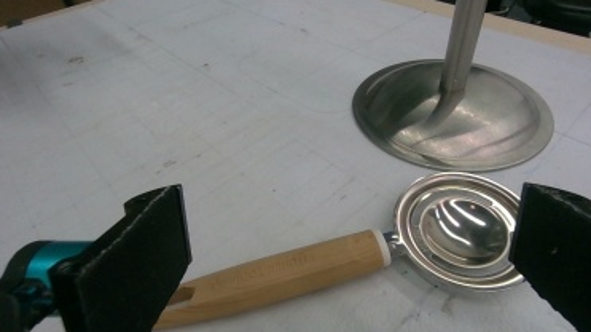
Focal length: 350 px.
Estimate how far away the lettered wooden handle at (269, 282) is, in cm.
15.6
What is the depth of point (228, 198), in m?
0.219
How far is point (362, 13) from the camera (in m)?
0.412
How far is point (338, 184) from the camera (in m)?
0.222
